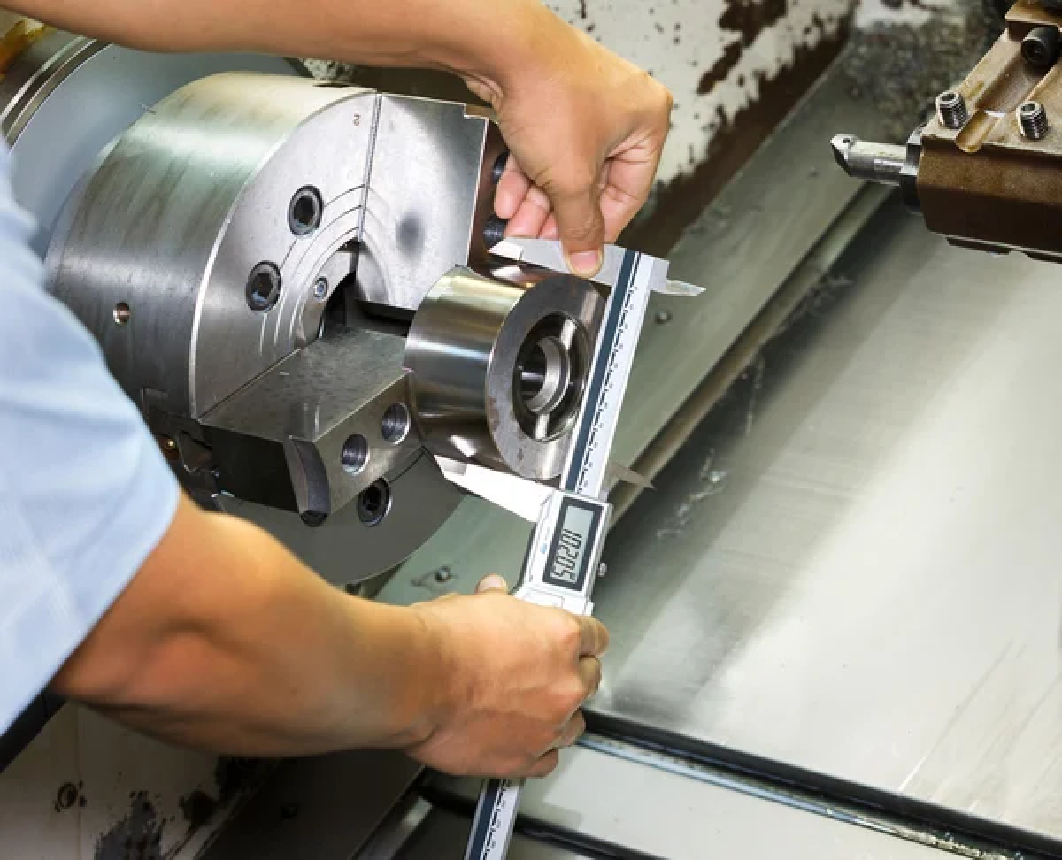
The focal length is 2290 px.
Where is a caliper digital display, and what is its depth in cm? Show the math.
Location: (572, 545)
Endpoints: (561, 586), (583, 503)
Apparent size = √((583 - 561)² + (586 - 503)²) = 86 px
Physical size ≈ 4.4 cm
Depth = focal length · physical size / apparent size = 2290 · 4.4 / 86 = 117.2 cm
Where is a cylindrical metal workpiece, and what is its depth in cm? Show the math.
Location: (503, 365)
Endpoints: (480, 462), (526, 268)
Apparent size = √((526 - 480)² + (462 - 268)²) = 199 px
Physical size ≈ 10.0 cm
Depth = focal length · physical size / apparent size = 2290 · 10.0 / 199 = 115.1 cm
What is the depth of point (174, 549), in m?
0.843
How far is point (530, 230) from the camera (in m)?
1.195
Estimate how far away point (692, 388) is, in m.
1.497
